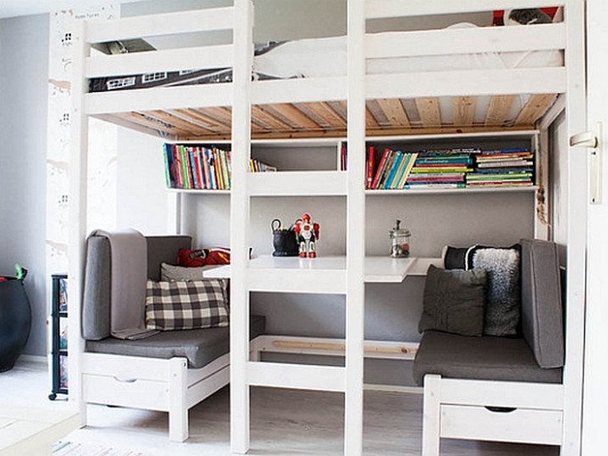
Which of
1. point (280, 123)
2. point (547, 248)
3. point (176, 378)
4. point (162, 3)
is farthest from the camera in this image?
point (162, 3)

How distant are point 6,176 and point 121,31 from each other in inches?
80.3

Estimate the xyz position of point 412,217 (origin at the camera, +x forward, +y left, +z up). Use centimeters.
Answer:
(326, -63, 6)

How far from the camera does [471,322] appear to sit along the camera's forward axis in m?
2.61

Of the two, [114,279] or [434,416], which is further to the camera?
[114,279]

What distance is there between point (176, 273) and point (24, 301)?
4.09ft

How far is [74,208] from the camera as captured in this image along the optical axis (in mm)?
2513

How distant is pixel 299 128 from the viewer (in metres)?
3.27

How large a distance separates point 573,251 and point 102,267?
1.95 m

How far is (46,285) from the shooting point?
3.83 meters

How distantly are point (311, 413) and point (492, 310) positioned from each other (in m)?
1.03

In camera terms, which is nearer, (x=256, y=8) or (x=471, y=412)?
(x=471, y=412)

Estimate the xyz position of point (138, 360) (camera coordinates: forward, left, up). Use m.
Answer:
(2.45, 0.72, -0.58)

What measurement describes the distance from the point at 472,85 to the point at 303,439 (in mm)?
1641

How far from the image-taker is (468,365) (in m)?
2.13

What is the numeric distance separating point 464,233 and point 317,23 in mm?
1553

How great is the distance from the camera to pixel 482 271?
267 centimetres

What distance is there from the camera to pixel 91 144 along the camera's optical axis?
384cm

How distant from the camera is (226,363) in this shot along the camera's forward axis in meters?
2.82

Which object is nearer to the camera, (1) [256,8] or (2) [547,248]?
(2) [547,248]

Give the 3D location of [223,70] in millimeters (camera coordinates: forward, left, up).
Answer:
(2349, 335, 659)

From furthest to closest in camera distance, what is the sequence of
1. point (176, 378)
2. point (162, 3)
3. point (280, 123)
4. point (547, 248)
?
point (162, 3) > point (280, 123) > point (176, 378) > point (547, 248)

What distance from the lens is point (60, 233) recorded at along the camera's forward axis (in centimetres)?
380
